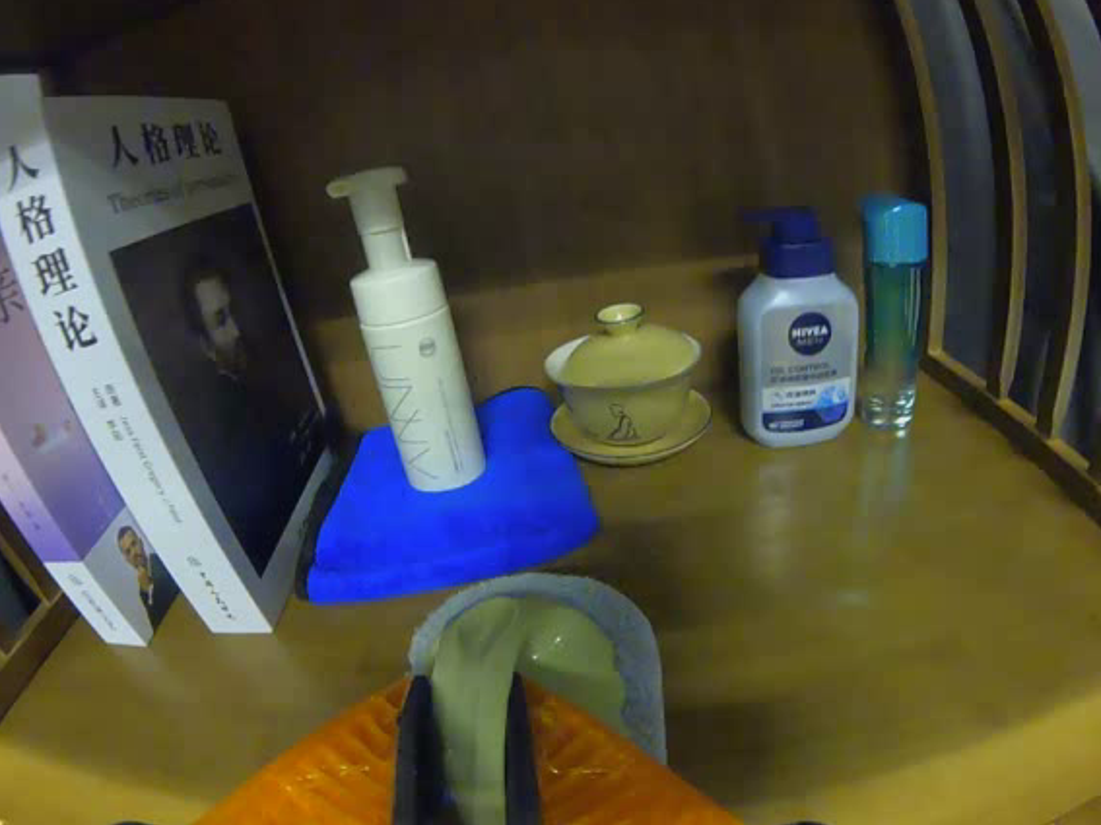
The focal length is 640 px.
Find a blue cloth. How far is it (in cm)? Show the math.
Pixel: (408, 540)
Endpoints: (320, 537), (575, 463)
Span in pixels = √((575 - 320)² + (537 - 463)²) = 266 px
Actual span ≈ 12.4 cm
Distance from the camera = focal length × actual span / span in pixels = 640 × 12.4 / 266 = 29.8 cm
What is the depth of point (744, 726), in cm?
17.4
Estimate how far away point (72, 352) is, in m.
0.193
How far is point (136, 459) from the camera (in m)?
0.215
